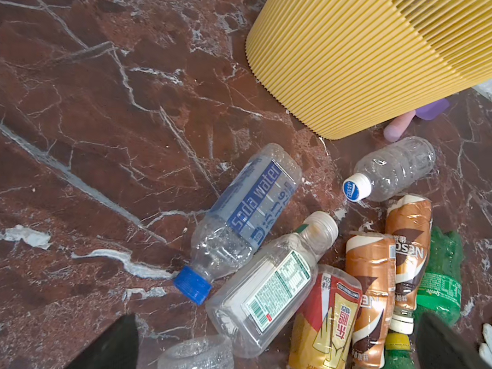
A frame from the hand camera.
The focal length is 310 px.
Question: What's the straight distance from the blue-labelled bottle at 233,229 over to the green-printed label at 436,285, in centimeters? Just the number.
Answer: 29.5

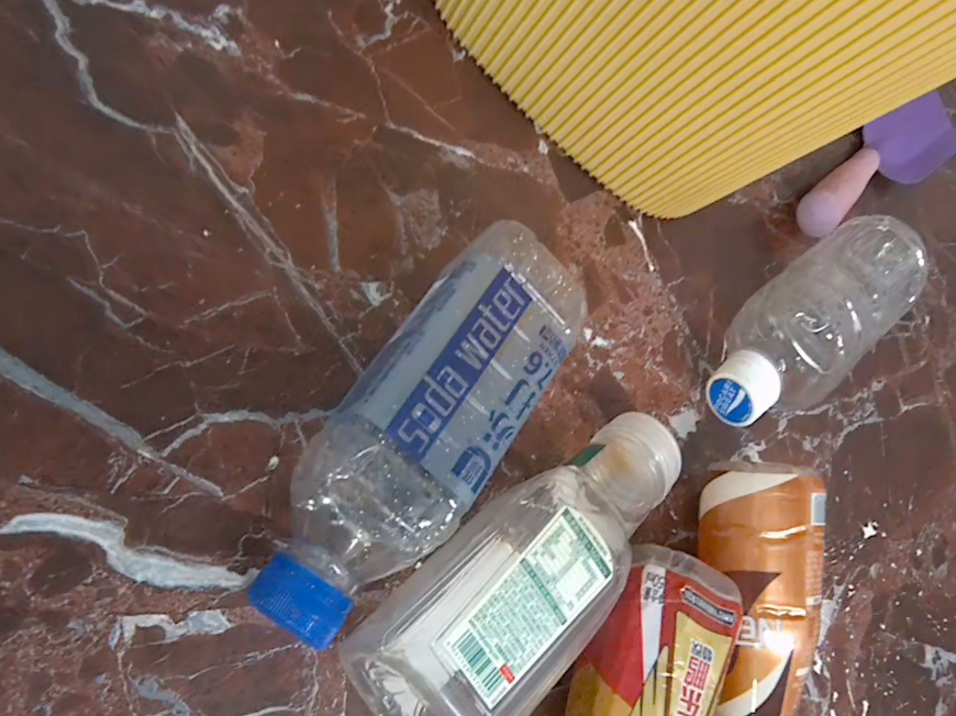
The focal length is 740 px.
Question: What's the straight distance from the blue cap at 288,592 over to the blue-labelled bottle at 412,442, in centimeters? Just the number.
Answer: 6.1

